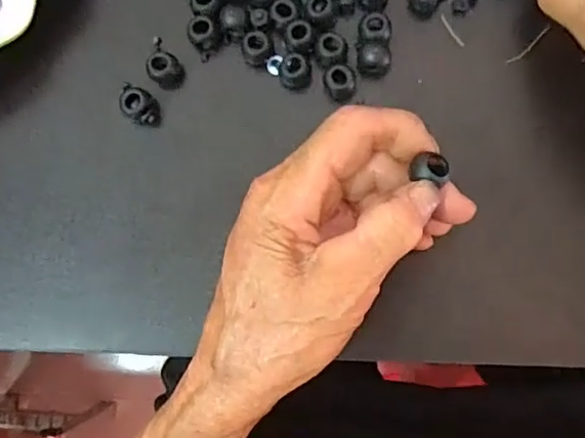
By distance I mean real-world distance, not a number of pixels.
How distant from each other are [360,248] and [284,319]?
0.037 m

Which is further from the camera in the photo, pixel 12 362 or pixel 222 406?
pixel 12 362

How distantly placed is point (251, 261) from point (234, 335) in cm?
2.8

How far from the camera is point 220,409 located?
0.220 m

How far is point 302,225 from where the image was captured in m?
0.213

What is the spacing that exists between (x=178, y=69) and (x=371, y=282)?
0.150m

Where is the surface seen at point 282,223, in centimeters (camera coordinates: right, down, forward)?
(-0.4, 0.2, 20.8)

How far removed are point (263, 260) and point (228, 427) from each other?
0.222 ft

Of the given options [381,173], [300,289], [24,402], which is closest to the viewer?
[300,289]

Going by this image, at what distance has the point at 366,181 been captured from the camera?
233 mm

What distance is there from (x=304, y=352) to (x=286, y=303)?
19 mm

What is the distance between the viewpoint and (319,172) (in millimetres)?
211

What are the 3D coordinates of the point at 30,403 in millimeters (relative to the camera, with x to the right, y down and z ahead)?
(-483, 340, 1082)

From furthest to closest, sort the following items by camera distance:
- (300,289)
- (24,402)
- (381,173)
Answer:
(24,402)
(381,173)
(300,289)

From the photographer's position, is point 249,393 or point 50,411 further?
point 50,411

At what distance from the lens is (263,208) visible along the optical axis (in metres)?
0.210

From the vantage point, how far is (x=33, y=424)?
1.085 metres

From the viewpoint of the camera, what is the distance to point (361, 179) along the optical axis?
232 mm

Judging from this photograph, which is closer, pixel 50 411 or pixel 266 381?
pixel 266 381

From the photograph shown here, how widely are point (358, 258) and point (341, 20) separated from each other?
14.2 centimetres

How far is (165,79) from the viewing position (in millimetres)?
281

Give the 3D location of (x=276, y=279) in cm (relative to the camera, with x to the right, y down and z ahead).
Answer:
(-0.6, 2.1, 20.4)

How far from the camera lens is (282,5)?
27.6 cm
